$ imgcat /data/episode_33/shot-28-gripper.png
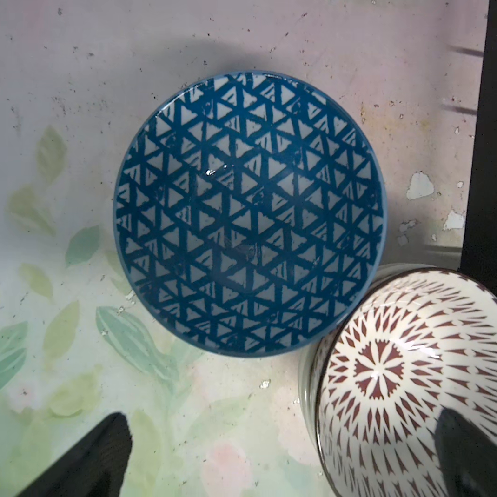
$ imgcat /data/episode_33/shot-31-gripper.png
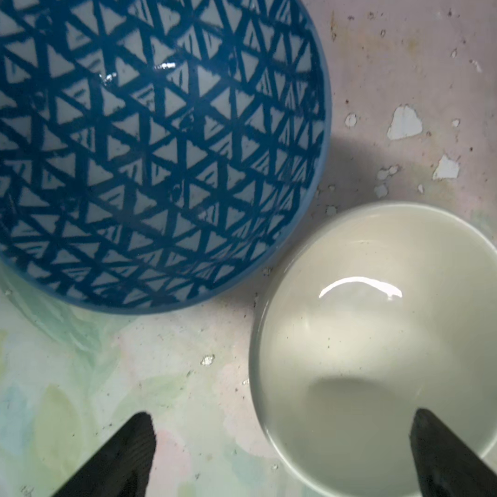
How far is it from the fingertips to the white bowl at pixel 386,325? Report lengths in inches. approx. 4.3 in
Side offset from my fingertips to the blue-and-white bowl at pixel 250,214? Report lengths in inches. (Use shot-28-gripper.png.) left 0.7 in
